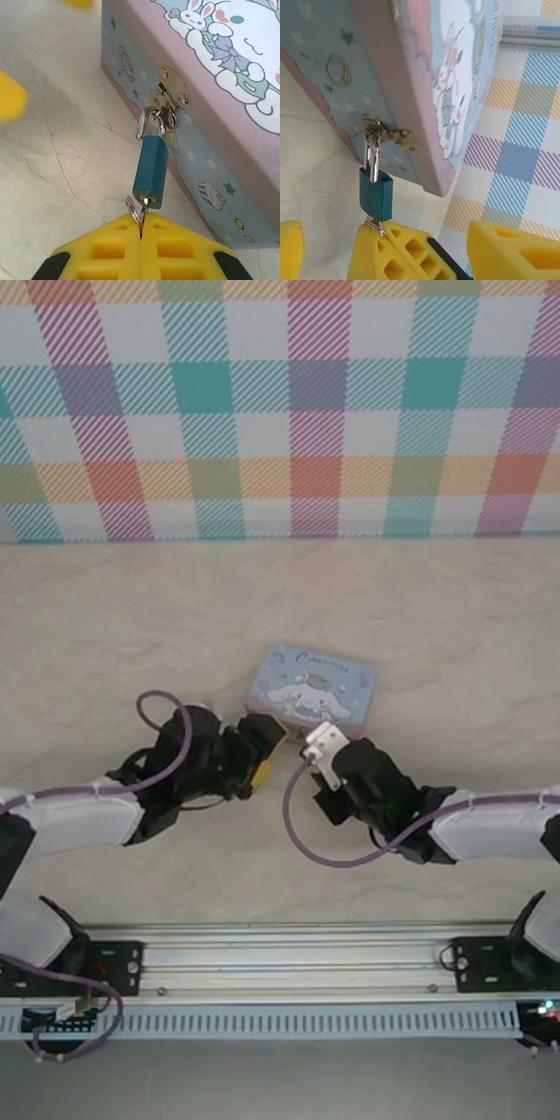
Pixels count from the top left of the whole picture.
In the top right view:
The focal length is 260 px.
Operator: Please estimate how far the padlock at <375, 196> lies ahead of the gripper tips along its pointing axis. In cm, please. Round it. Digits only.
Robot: 5
